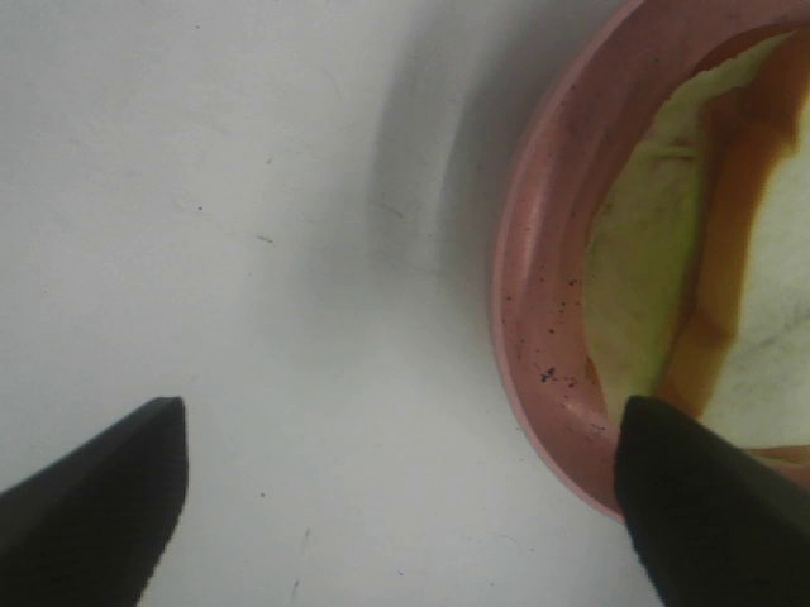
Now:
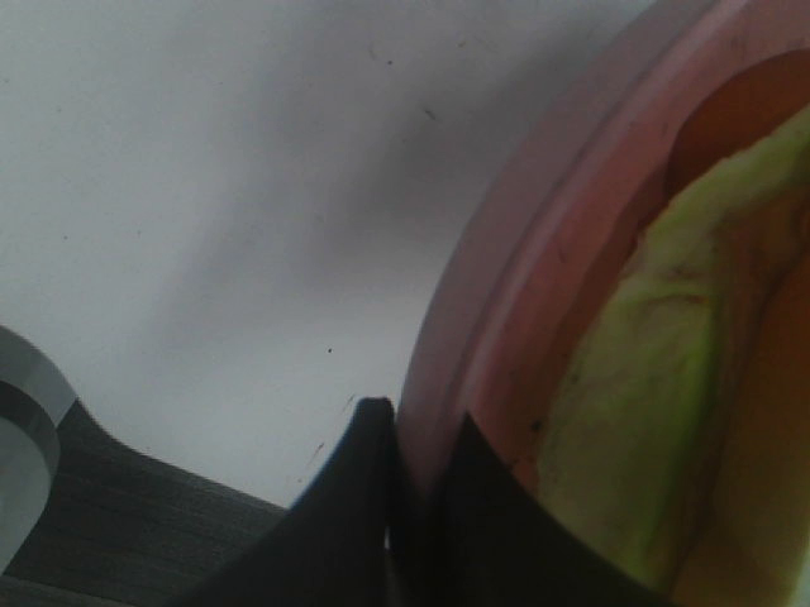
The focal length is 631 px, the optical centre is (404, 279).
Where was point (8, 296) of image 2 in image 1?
out of view
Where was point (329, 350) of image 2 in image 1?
[262, 496]
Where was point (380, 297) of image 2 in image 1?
[291, 432]
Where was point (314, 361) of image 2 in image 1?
[250, 511]
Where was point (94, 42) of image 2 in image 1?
out of view
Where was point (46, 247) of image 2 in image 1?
out of view
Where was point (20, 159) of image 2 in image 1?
out of view
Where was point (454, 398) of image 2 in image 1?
moved
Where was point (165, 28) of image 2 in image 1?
out of view
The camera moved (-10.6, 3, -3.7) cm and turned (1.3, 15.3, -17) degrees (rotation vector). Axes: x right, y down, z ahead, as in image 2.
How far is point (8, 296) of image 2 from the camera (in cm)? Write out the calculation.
Match in image 1: out of view, so can't triangulate
Depth by eye ≈ 20.7 cm
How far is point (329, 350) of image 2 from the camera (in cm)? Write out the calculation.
Match in image 1: (262, 496)
Lens distortion: small
Without the rotation = (262, 496) rotated by (-1.3, -15.3, 17) degrees = (-1, 454)
Parallax in x = -1 - 329 = -330 px
Pixels from centre = -1 - 404 = -405 px
Depth = (focal length × move right - pixels from centre × move ahead) / parallax = (631 × (-10.6) - (-405) × (-3.7)) / (-330) = (-6688.6 - 1498.5) / (-330) = -8187.1 / (-330) = 24.8 cm
